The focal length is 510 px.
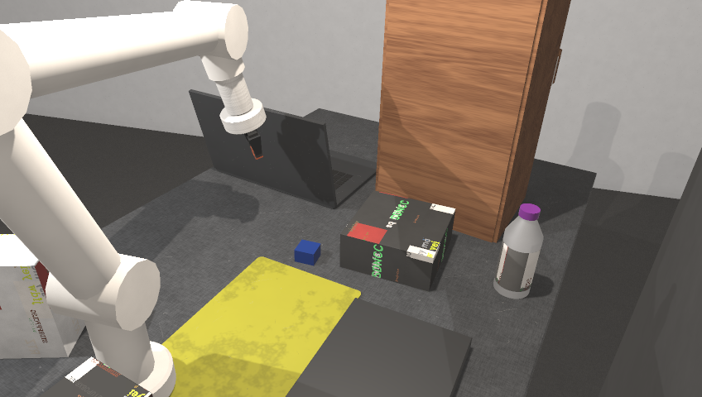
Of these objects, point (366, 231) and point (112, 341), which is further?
point (366, 231)

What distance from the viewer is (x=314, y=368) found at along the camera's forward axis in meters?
0.672

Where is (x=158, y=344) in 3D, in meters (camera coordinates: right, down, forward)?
(-0.257, 0.195, 0.679)

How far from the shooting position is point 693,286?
0.806 meters

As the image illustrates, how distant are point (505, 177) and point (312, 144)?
356 millimetres

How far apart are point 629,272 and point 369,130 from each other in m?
1.703

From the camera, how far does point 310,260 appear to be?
888mm

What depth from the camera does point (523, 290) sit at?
2.702 ft

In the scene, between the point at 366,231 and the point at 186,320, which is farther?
the point at 366,231

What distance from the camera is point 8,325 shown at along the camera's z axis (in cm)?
66.7

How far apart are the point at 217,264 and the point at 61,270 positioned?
403mm

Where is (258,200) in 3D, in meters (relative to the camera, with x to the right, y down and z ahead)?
(-0.195, 0.004, 1.077)

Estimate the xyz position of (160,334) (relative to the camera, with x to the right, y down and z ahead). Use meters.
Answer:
(-0.279, 0.199, 0.744)

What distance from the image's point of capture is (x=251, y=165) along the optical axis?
1101 millimetres

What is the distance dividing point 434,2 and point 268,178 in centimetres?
49.8

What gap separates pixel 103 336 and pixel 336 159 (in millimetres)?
745

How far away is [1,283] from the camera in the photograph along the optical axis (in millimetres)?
632

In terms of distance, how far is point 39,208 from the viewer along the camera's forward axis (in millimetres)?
434

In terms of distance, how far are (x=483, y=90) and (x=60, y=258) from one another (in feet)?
2.166

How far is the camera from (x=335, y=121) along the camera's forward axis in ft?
4.800

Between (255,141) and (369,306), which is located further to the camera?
(255,141)
